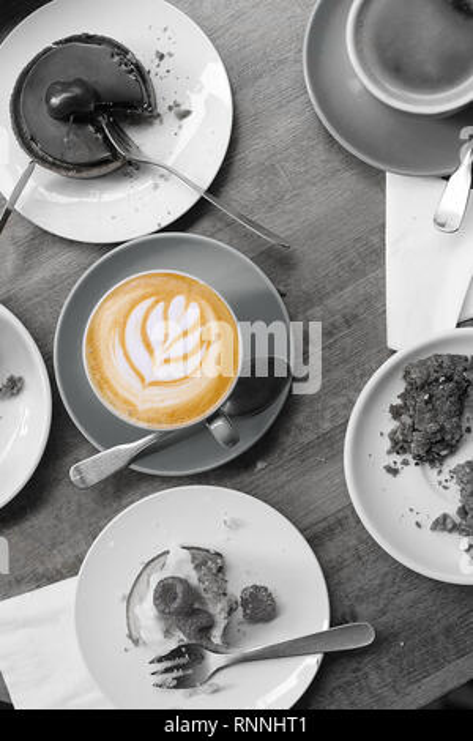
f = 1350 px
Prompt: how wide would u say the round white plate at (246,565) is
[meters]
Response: 0.167 m

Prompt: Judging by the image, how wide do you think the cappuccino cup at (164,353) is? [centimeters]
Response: 10.2 cm

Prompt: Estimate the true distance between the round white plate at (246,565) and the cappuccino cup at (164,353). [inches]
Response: 6.2 in

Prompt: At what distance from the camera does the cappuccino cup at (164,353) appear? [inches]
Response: 34.1 in

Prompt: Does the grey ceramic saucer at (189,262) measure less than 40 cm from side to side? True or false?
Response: true

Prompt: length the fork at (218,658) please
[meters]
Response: 0.151 m

